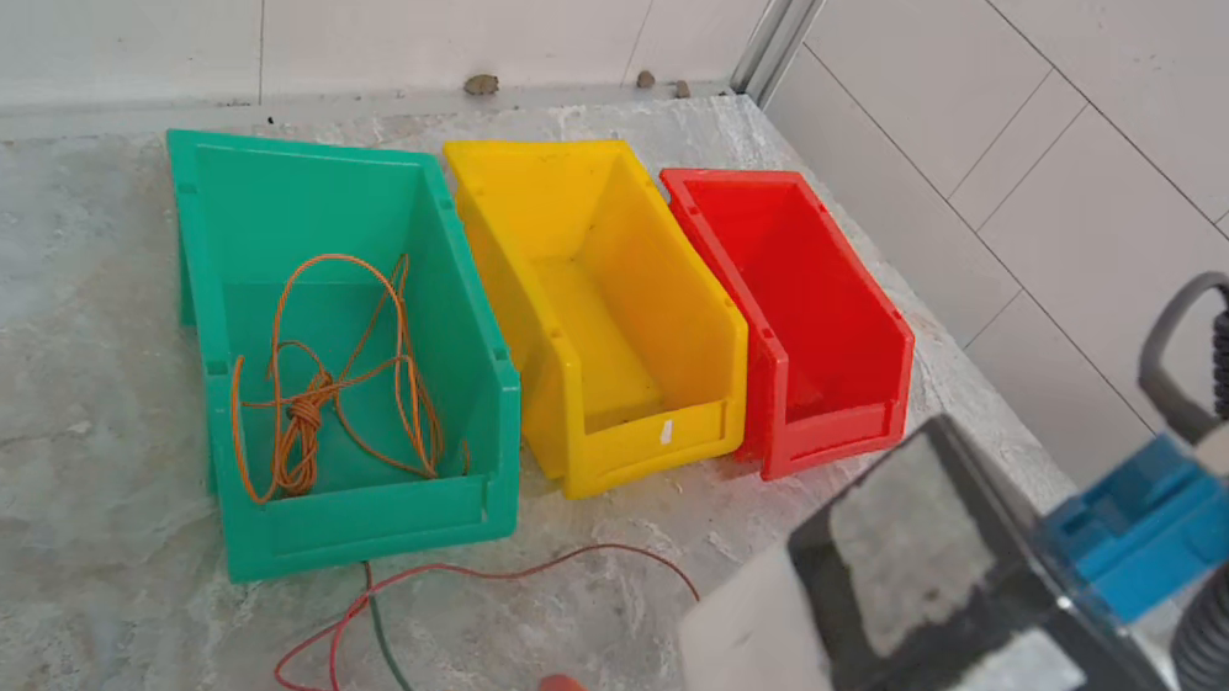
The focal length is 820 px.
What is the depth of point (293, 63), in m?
0.52
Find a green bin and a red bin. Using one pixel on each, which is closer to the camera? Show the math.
Green bin: at (277, 202), depth ≈ 38.9 cm
Red bin: at (827, 325), depth ≈ 53.7 cm
Depths: 38.9 < 53.7
Closer to the camera: green bin
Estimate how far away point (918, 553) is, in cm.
9.1
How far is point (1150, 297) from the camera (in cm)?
60.4
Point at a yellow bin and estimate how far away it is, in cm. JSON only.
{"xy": [614, 311], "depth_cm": 51.2}
